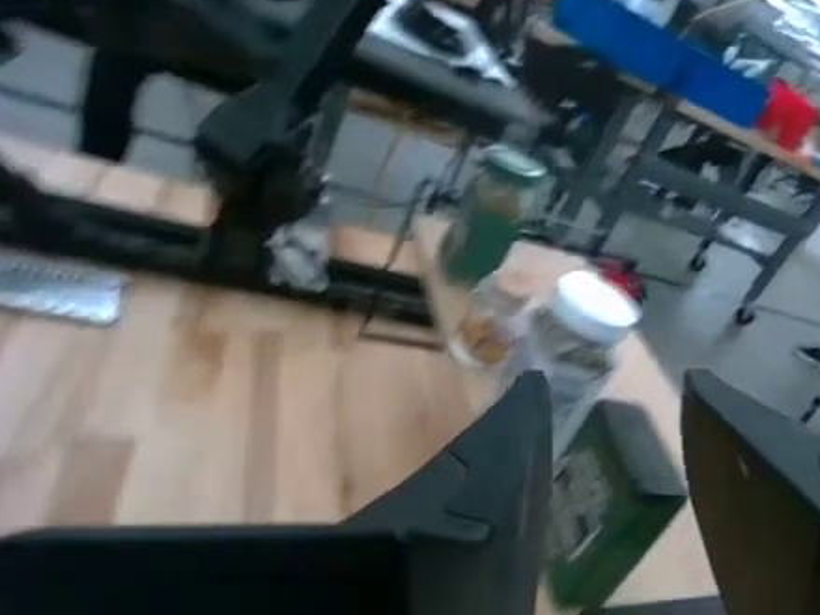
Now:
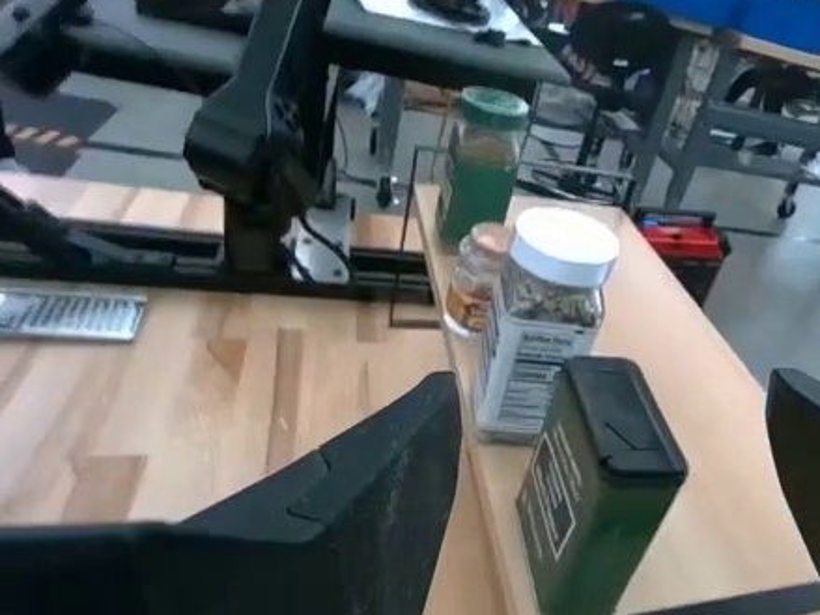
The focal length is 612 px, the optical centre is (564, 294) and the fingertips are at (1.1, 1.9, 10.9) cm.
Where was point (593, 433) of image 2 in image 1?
[622, 461]
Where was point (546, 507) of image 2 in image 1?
[564, 516]
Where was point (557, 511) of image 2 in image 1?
[575, 520]
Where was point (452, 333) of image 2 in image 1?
[455, 359]
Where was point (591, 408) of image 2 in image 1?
[622, 442]
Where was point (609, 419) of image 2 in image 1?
[637, 451]
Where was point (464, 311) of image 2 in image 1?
[475, 343]
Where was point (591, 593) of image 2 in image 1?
[593, 587]
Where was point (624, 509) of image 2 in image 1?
[640, 523]
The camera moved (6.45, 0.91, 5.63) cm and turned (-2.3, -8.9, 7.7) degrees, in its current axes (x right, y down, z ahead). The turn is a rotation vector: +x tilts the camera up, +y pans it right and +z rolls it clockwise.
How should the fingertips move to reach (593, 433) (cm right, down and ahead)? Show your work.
Same point in image 1: (622, 461)
Lens distortion: small
With the camera's turn undone = (622, 461) rotated by (2.3, 8.9, -7.7) degrees = (740, 424)
Parallax in x = 740 - 593 = 147 px
Pixels from centre = 740 - 564 = 176 px
Depth = (focal length * move right - pixels from centre * move ahead) / parallax = (612 * 6.45 - 176 * 5.63) / 147 = (3947.4 - 990.88) / 147 = 2956.52 / 147 = 20.1 cm
Right of the camera = (x - centre x) * depth / focal length = (593 - 564) * 20.1 / 612 = 1.0 cm
Down from the camera = (y - centre y) * depth / focal length = (433 - 294) * 20.1 / 612 = 4.6 cm
Offset = (right, down, depth) - fingertips = (1.0, 4.6, 20.1) - (1.1, 1.9, 10.9) = (-0.1, 2.7, 9.2) cm
Would closing now pinch that exact spot? no
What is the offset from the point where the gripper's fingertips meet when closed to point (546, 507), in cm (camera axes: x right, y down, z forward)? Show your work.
Same point in image 1: (564, 516)
Lens distortion: small
With the camera's turn undone = (564, 516) rotated by (2.3, 8.9, -7.7) degrees = (687, 483)
Parallax in x = 687 - 546 = 141 px
Pixels from centre = 687 - 564 = 123 px
Depth = (focal length * move right - pixels from centre * move ahead) / parallax = (612 * 6.45 - 123 * 5.63) / 141 = (3947.4 - 692.49) / 141 = 3254.91 / 141 = 23.1 cm
Right of the camera = (x - centre x) * depth / focal length = (546 - 564) * 23.1 / 612 = -0.7 cm
Down from the camera = (y - centre y) * depth / focal length = (507 - 294) * 23.1 / 612 = 8.0 cm
Offset = (right, down, depth) - fingertips = (-0.7, 8.0, 23.1) - (1.1, 1.9, 10.9) = (-1.8, 6.1, 12.2) cm
Would closing now pinch that exact spot? no
